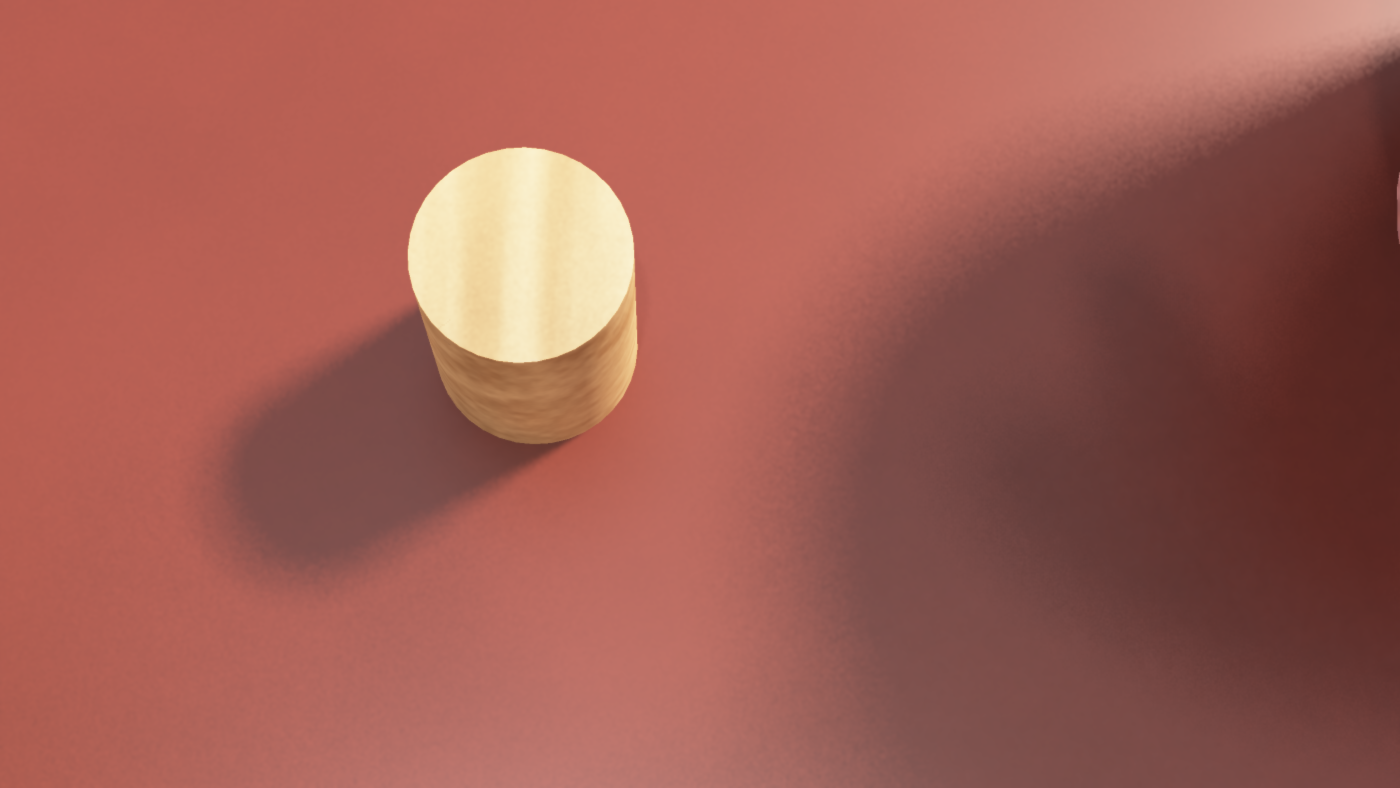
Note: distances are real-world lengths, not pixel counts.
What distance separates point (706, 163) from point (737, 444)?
4.0 cm

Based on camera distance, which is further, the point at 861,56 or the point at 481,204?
the point at 861,56

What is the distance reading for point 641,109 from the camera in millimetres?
350

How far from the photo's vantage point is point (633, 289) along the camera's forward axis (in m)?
0.310

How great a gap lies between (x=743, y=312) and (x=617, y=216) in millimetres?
43

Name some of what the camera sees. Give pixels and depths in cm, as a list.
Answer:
- cylinder (527, 293): 30.1 cm

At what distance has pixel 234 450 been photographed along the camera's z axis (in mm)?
337

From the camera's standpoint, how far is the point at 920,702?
329 millimetres

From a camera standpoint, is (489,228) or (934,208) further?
(934,208)

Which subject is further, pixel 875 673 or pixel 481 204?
pixel 875 673

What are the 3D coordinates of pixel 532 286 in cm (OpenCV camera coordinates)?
(-2.0, -1.3, 30.2)

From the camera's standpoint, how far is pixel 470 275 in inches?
11.89

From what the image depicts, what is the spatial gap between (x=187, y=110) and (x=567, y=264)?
2.95 inches

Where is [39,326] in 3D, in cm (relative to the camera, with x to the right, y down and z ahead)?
(-8.8, -0.9, 34.1)

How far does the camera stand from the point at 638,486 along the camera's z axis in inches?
13.23

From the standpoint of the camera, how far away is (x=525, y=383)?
30.8 centimetres

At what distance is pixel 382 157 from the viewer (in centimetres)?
34.7

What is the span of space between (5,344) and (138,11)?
0.164 ft
